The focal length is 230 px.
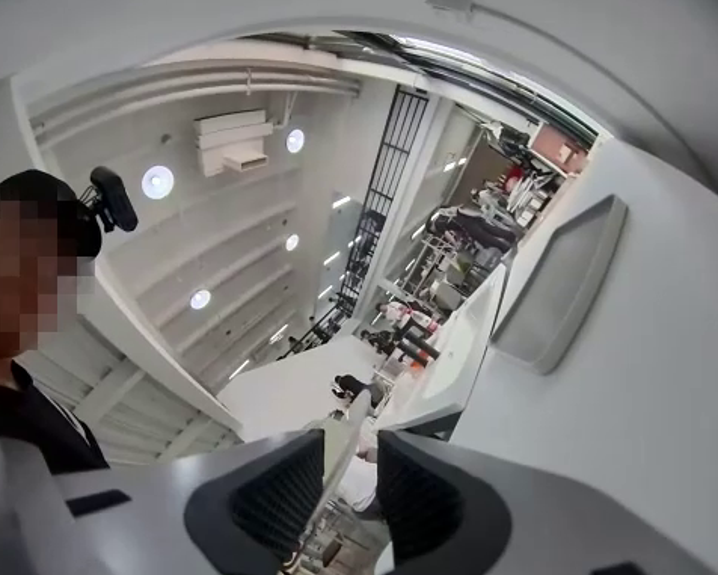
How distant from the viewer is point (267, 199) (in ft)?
16.872

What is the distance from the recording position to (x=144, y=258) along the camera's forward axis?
3104 mm

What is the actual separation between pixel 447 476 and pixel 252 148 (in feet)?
16.966

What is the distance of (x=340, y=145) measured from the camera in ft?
17.045

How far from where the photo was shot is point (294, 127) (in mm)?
4545

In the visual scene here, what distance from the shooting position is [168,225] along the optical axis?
10.844 ft

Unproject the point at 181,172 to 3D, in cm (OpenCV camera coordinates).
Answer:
(-292.8, -205.3, 311.0)

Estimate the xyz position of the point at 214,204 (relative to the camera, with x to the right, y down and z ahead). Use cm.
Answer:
(-279.8, -172.3, 398.3)

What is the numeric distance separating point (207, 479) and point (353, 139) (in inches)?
241.74

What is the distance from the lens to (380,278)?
6512mm

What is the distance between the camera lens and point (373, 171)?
17.563 feet

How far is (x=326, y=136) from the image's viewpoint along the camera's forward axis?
5056 millimetres

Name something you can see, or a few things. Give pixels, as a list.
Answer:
- tray (561, 282)
- person (11, 385)

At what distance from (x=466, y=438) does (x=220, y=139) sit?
481.3 centimetres

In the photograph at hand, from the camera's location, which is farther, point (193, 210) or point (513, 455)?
point (193, 210)

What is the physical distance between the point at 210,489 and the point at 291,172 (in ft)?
20.516

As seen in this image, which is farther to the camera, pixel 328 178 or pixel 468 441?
pixel 328 178

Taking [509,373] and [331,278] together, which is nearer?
[509,373]
